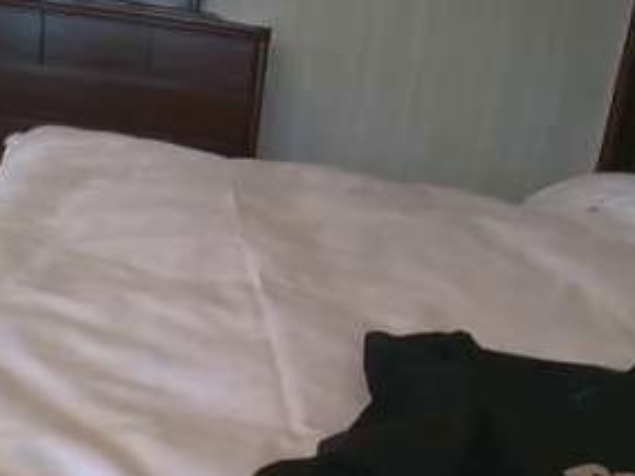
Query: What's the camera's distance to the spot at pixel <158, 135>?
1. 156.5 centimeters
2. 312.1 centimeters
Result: 2
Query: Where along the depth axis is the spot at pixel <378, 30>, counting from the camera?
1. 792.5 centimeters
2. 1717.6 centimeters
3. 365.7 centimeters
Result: 3
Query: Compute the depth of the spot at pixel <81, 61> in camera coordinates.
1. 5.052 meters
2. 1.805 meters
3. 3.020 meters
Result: 3
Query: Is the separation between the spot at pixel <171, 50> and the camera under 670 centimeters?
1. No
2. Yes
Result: 2
